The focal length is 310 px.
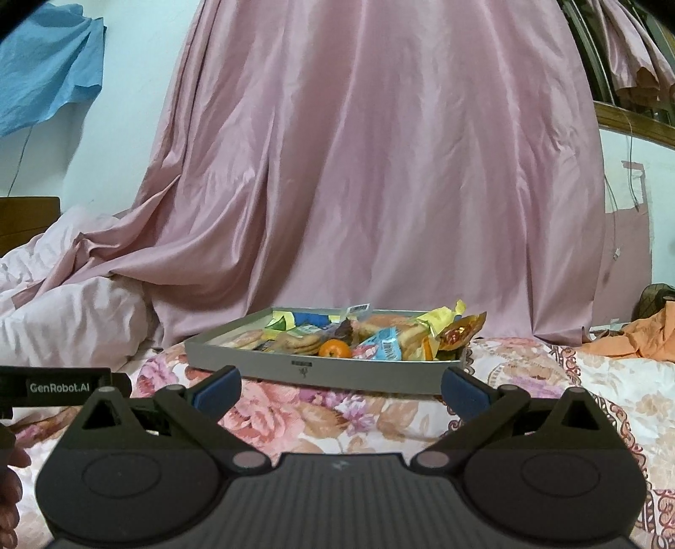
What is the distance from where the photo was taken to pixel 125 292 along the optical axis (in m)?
0.447

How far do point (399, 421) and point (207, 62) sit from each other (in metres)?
0.811

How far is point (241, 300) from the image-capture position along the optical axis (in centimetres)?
60.5

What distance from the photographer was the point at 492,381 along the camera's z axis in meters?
0.301

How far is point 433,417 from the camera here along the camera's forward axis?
0.291 metres

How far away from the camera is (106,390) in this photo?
7.0 centimetres

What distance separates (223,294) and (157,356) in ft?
0.648

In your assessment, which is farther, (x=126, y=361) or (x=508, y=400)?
(x=126, y=361)

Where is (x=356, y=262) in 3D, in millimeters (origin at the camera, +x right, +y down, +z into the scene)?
(30, -62, 631)

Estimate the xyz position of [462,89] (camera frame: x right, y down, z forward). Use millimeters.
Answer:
(240, -403, 491)

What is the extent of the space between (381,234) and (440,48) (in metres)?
0.426

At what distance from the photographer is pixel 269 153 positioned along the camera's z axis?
0.551 metres

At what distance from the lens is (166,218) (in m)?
0.599

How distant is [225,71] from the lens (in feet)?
1.824

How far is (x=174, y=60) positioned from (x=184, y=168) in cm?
63.9

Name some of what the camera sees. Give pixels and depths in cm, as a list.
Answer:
- small round orange fruit (335, 349): 31.9 cm
- gold-and-orange foil packet (459, 332): 34.5 cm
- shallow grey rectangular tray (262, 359): 33.5 cm
- hanging dusty-pink satin curtain (379, 168): 59.0 cm
- blue-and-white packet (386, 344): 32.8 cm

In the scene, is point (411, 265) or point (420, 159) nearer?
point (420, 159)

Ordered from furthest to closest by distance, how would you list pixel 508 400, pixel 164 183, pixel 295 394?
pixel 164 183
pixel 295 394
pixel 508 400
